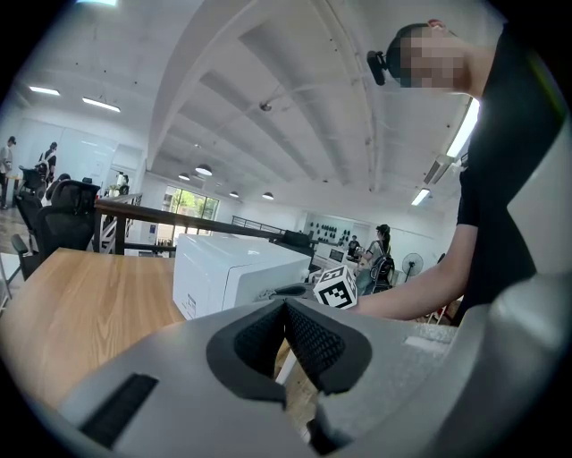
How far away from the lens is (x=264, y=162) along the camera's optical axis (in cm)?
482.2

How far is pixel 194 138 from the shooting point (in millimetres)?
3697

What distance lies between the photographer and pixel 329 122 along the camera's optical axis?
97.48 inches

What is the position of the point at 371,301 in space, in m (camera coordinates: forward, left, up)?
(0.242, -0.183, -0.153)

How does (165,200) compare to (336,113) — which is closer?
(336,113)

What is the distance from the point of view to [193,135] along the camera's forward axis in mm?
3533

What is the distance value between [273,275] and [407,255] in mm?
5895

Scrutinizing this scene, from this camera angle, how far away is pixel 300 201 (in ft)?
18.906

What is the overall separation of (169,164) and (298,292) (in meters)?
7.664

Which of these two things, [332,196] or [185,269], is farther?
[332,196]

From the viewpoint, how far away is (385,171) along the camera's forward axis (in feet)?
11.231

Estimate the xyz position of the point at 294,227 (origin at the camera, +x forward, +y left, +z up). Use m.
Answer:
(5.705, -0.365, 0.119)

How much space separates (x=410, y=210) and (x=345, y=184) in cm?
280.0

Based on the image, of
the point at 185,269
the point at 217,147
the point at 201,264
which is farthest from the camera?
the point at 217,147

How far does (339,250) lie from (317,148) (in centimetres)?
316.5

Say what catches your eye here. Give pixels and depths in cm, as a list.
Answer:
- microwave (233, 274): 23.3 cm

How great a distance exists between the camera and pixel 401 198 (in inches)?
166.38

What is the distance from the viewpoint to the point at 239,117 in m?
2.773
